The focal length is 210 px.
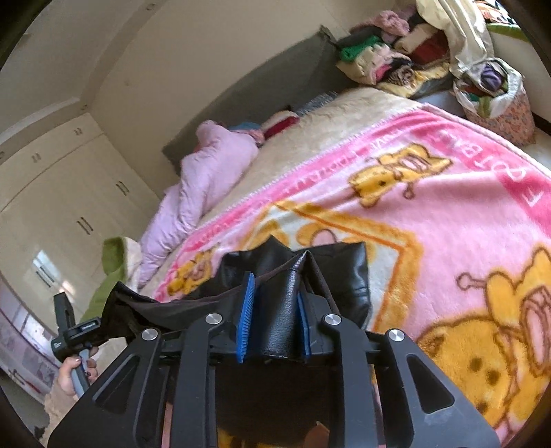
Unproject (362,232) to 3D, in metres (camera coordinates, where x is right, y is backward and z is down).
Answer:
(0.136, -0.306, 0.011)

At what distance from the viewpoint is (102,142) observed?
209.3 cm

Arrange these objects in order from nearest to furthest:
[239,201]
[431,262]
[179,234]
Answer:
1. [431,262]
2. [239,201]
3. [179,234]

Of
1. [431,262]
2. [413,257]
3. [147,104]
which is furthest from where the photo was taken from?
[147,104]

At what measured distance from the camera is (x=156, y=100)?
6.110 ft

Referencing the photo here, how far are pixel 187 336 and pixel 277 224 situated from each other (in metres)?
0.412

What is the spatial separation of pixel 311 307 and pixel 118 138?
329.9 cm

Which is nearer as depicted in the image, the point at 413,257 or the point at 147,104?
the point at 413,257

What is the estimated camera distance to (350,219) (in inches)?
13.41

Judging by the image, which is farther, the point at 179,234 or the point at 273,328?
the point at 179,234

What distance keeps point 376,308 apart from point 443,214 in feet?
0.511

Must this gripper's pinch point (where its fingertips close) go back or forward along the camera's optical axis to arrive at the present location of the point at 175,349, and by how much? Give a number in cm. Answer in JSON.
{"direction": "back", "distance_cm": 6.6}

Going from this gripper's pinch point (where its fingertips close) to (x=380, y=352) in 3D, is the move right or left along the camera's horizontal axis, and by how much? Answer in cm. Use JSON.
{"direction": "right", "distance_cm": 4.0}

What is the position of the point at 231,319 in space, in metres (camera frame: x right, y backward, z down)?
(-0.018, -0.081, 0.039)

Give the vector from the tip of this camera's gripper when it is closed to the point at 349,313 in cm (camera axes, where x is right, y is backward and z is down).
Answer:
(8.0, -7.5, 5.8)

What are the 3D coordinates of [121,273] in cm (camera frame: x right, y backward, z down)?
(-71.0, -77.8, 22.2)

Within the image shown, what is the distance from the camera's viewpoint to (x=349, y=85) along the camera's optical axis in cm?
143.2

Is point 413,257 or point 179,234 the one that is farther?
point 179,234

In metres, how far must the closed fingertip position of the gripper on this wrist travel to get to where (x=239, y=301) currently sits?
0.042

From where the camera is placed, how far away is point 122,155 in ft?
7.745

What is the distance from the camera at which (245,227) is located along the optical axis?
0.558m

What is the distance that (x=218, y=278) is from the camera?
40.9 cm

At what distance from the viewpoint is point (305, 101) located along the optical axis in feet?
5.248

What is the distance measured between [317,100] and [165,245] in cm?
154.3

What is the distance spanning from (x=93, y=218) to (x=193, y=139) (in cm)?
148.2

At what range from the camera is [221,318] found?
0.078 meters

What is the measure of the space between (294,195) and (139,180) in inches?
113.23
